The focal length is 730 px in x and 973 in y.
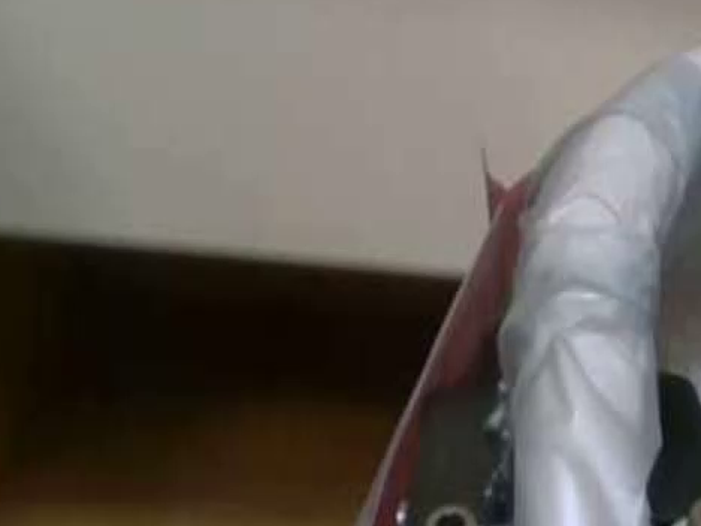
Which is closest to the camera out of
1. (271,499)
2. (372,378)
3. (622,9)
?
(622,9)

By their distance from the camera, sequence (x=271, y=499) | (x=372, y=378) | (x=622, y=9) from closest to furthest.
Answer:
(x=622, y=9)
(x=271, y=499)
(x=372, y=378)

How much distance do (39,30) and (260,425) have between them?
32.8 centimetres

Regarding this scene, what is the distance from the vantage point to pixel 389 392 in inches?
24.37

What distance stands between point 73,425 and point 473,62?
40.1 centimetres

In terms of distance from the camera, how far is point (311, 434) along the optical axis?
22.95 inches

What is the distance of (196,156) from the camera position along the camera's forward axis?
12.67 inches

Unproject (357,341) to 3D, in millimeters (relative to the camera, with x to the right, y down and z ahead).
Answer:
(10, 54, 667)

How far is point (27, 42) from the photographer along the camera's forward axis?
0.308 metres

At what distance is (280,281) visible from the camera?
67.9 cm

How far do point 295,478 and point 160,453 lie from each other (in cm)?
9.7

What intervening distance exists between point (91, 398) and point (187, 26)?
13.95 inches

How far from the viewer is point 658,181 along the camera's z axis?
12.2cm

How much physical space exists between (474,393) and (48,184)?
248 mm

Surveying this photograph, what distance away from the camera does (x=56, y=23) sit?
305 mm

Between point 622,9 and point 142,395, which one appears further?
point 142,395

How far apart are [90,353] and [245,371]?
0.398 feet

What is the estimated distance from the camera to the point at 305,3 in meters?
0.296

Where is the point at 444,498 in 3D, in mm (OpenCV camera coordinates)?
(15, 27, 110)

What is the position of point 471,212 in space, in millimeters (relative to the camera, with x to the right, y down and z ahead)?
(55, -16, 325)

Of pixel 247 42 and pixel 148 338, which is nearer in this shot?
pixel 247 42

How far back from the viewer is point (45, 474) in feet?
1.781

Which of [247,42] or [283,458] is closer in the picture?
[247,42]
